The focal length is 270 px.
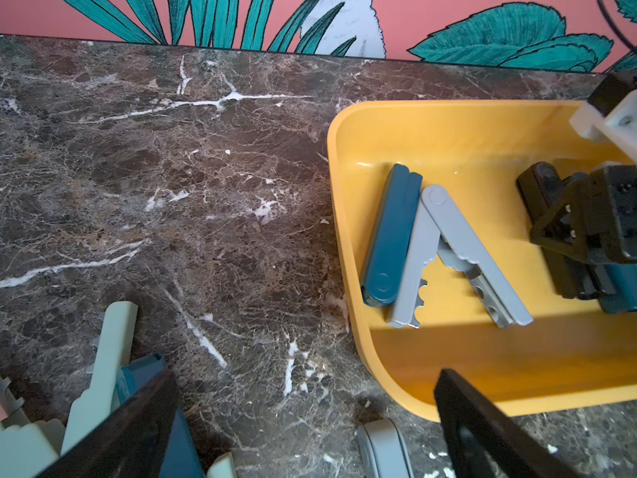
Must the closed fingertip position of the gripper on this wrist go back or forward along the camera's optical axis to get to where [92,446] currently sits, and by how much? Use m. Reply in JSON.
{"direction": "back", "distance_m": 0.036}

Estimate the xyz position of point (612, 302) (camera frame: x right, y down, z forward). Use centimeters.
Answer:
(27.4, 5.5, 26.9)

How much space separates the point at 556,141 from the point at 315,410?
1.270 feet

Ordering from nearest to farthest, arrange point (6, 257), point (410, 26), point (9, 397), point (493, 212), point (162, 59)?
point (9, 397)
point (6, 257)
point (493, 212)
point (162, 59)
point (410, 26)

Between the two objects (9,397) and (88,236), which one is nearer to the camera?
(9,397)

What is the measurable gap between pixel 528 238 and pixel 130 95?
19.33 inches

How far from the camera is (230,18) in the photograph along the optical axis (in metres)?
0.366

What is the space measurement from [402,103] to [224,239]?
215 mm

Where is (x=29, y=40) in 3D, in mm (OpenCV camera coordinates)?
(-386, -247, 328)

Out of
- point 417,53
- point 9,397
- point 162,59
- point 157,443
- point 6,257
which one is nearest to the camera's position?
point 157,443

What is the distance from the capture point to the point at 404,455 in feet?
0.626

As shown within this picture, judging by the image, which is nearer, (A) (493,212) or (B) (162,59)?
(A) (493,212)

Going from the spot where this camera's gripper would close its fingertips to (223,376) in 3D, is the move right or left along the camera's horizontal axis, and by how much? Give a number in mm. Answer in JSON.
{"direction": "left", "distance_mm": 74}

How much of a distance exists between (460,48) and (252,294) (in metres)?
0.483

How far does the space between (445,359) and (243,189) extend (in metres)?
0.247

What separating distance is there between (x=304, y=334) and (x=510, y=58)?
1.769ft

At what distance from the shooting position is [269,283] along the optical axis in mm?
253

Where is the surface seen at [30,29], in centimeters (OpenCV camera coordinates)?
(-40.9, -27.8, 34.8)

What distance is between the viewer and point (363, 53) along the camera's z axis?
42.8 centimetres

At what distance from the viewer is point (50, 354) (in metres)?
0.206

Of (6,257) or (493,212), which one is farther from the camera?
(493,212)

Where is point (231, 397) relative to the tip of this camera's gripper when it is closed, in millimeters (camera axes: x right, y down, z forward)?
(-66, 70, 118)

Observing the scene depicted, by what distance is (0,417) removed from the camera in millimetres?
169

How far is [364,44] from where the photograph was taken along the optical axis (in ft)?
1.366

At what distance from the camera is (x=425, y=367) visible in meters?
0.236

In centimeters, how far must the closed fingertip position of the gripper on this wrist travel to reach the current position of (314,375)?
14.5

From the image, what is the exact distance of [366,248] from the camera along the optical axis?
10.82 inches
